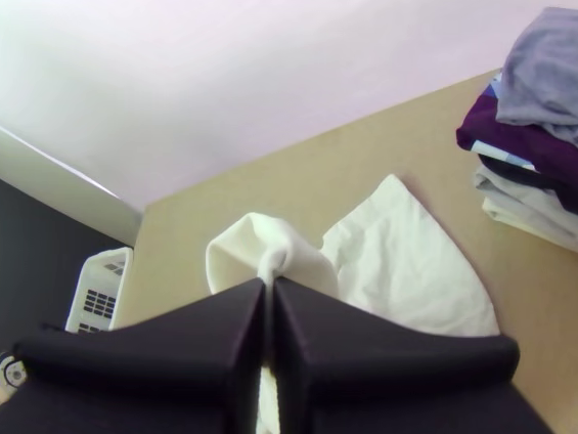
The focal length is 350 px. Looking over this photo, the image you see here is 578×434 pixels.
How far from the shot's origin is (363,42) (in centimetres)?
53.9

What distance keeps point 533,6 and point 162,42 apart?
0.671 metres

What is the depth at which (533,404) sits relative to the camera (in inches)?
9.27

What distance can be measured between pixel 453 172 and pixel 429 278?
0.446 ft

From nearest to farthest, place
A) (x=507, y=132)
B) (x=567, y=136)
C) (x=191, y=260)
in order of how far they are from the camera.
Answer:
1. (x=567, y=136)
2. (x=507, y=132)
3. (x=191, y=260)

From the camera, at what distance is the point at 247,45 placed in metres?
0.575

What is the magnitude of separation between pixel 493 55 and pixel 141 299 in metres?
0.879

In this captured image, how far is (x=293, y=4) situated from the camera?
49.0 cm

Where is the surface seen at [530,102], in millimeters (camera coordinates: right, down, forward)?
(205, -91, 233)

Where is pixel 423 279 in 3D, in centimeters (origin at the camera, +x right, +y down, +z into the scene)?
(15.1, 7.2, 37.2)

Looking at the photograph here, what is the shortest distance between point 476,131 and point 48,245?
175.1 centimetres

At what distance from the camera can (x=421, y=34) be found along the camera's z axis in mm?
499

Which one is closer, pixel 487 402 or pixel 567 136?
pixel 487 402

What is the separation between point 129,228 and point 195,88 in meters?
1.043

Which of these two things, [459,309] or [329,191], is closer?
[459,309]

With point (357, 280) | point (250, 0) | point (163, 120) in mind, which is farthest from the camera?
point (163, 120)

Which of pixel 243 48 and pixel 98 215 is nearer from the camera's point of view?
pixel 243 48

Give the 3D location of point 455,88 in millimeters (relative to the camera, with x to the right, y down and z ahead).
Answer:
(242, -180, 440)

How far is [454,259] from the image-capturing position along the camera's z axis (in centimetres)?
35.4

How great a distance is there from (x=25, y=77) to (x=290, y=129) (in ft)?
2.312

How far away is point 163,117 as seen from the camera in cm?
77.9

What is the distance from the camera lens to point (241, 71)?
0.632 meters

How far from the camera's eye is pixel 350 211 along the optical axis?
0.481 meters
